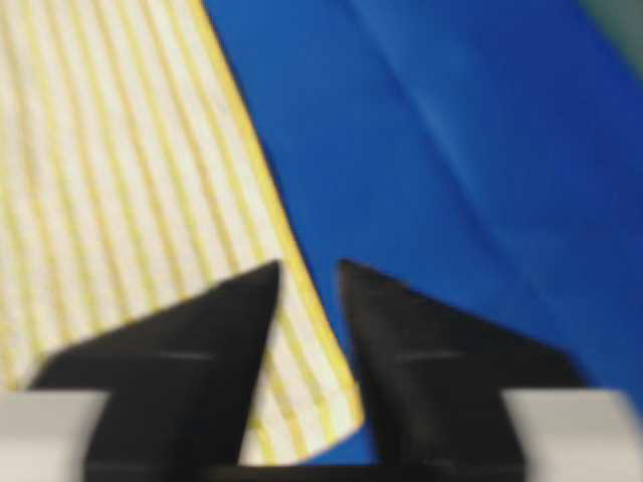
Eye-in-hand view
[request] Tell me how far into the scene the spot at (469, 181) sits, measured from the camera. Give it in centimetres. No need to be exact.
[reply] 34 cm from the camera.
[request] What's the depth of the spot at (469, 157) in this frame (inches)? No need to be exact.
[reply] Approximately 14 in.
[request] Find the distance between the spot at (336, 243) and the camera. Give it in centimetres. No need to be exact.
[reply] I'd estimate 32 cm.
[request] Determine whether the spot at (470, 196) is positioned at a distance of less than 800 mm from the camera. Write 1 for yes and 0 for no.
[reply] 1
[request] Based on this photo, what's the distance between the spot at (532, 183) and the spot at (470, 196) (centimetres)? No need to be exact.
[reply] Straight line: 3 cm.
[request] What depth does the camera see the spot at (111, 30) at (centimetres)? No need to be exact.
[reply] It's 40 cm away.
